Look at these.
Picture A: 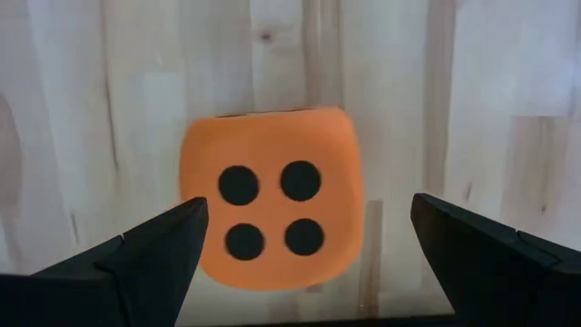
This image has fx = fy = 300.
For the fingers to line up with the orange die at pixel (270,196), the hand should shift 1.8 cm to the left.
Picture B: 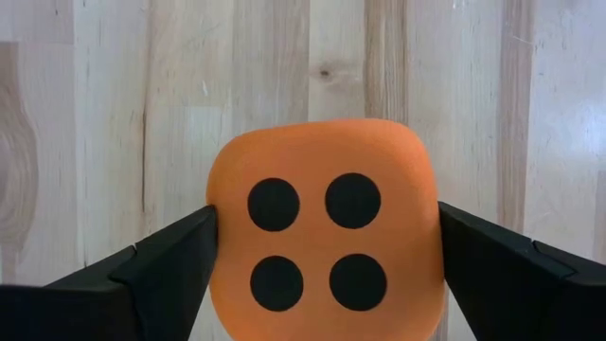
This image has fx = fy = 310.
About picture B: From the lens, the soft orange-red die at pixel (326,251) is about 9.4 cm away.
